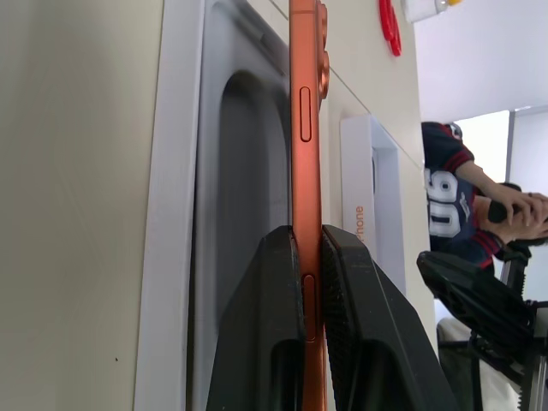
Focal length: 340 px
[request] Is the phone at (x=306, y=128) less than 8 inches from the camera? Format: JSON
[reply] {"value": true}
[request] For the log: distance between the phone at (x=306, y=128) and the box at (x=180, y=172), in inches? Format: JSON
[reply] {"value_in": 1.8}
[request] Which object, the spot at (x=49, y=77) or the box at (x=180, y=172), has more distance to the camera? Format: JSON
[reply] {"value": "box at (x=180, y=172)"}
